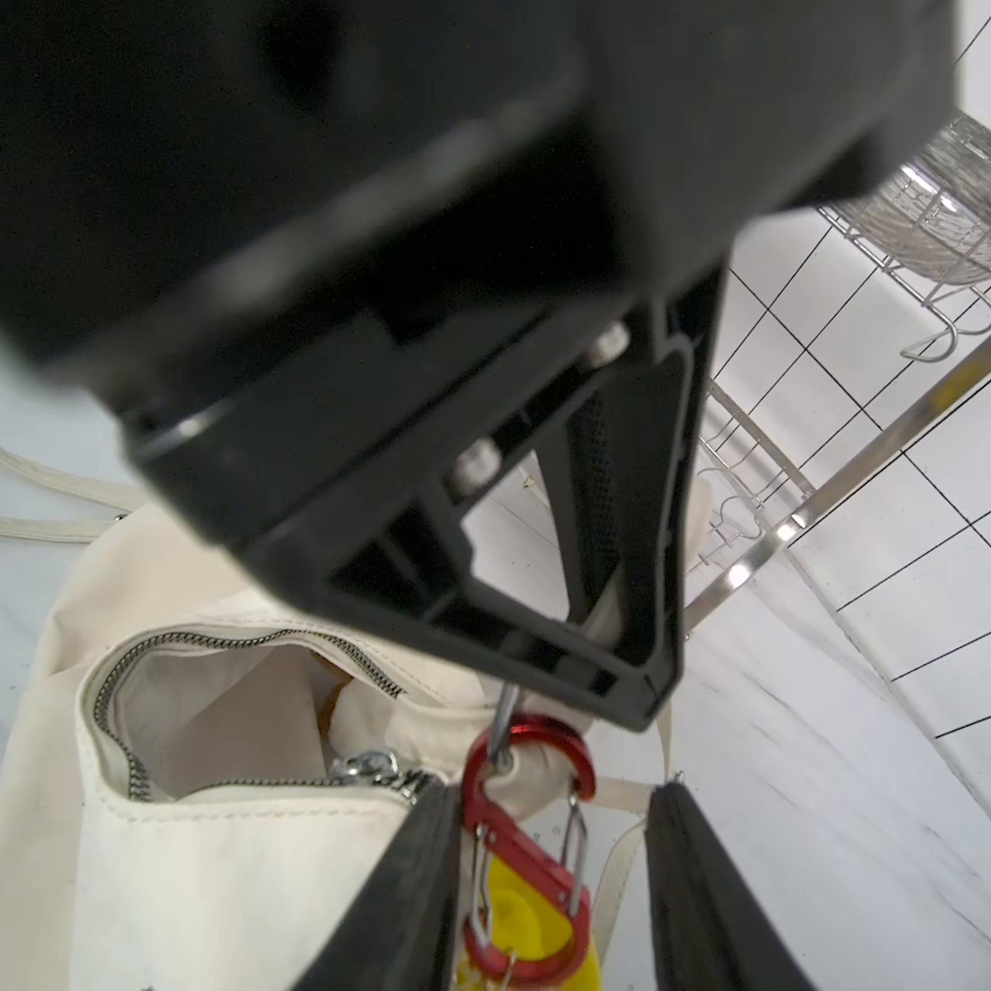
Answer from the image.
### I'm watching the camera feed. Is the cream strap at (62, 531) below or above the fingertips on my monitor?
above

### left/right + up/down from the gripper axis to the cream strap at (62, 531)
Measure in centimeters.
left: 28.9 centimetres / down: 7.3 centimetres

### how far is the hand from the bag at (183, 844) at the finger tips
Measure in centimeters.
roughly 9.8 centimetres

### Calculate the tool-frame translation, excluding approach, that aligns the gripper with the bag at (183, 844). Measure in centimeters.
left: 8.8 centimetres / down: 3.9 centimetres

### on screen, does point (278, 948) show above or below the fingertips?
below

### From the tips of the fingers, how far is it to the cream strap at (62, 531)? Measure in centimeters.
roughly 36.7 centimetres

